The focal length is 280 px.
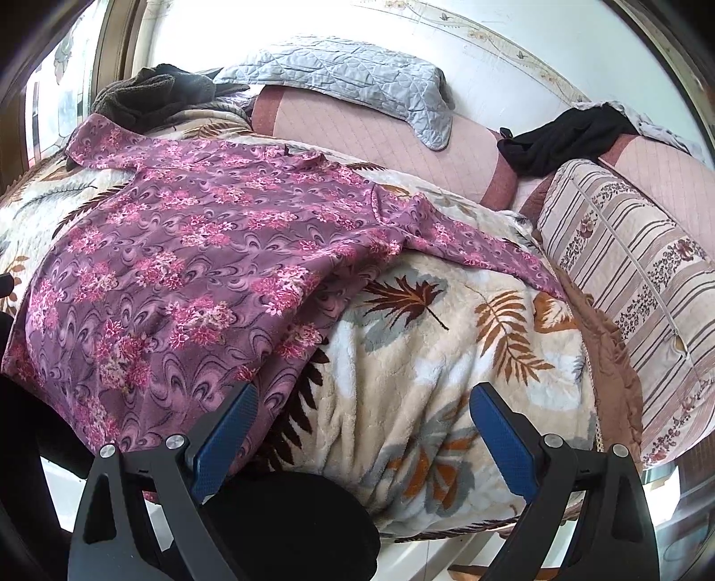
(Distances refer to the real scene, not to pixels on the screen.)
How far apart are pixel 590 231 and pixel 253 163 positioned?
723mm

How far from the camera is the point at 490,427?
0.301 feet

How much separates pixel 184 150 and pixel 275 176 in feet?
0.684

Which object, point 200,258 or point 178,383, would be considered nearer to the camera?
point 178,383

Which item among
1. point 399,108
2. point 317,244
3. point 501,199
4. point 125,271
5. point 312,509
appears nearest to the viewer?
point 312,509

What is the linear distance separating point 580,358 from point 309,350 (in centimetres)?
38.7

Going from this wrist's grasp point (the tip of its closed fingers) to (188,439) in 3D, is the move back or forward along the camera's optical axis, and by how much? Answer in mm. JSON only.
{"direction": "back", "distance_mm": 62}

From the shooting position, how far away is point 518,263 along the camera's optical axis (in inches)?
18.25

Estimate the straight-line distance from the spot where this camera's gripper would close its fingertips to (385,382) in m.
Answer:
0.105

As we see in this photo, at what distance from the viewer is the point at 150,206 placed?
26.1 cm

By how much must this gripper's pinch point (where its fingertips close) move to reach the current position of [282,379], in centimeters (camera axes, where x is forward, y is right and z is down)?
(6.8, -6.0, 1.9)

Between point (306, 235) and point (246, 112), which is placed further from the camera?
point (246, 112)

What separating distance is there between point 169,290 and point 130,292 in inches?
1.67

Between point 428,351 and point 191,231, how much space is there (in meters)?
0.279

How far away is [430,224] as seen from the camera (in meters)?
0.442

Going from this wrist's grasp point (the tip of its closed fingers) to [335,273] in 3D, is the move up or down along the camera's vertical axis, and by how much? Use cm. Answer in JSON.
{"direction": "up", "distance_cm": 6.7}

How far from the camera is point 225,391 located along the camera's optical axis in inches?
6.68

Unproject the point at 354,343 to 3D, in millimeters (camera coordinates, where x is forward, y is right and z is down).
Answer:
(237, -6, 32)

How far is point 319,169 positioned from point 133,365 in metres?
0.423

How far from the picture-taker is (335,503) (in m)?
0.161

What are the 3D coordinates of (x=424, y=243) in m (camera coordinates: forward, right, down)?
(0.363, 0.086, -0.084)

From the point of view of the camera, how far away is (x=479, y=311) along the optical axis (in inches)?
12.62

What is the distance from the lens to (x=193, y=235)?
25.1 cm

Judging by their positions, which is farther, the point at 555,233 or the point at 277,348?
the point at 555,233

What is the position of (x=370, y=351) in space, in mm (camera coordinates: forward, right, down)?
(243, 8, 41)

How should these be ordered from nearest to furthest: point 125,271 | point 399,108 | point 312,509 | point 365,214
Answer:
1. point 312,509
2. point 125,271
3. point 365,214
4. point 399,108

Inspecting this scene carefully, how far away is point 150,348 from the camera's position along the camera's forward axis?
0.553 ft
